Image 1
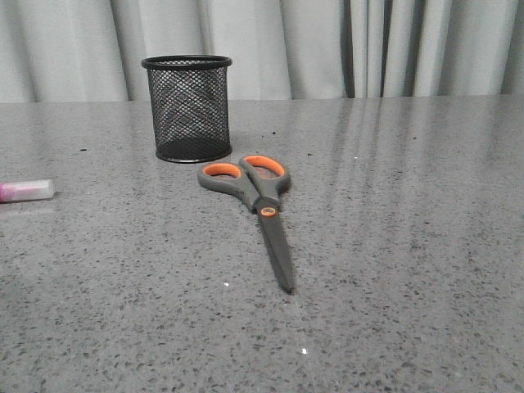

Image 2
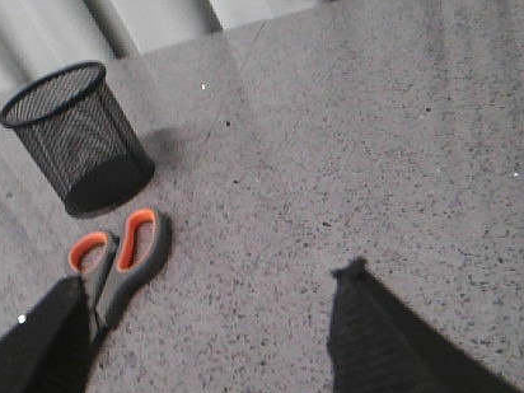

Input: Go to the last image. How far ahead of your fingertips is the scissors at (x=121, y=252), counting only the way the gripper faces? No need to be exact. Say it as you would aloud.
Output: twenty-seven centimetres
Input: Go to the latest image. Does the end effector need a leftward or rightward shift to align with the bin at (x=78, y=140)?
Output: left
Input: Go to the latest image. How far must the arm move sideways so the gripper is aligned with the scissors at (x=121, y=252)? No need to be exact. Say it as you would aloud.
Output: six centimetres left
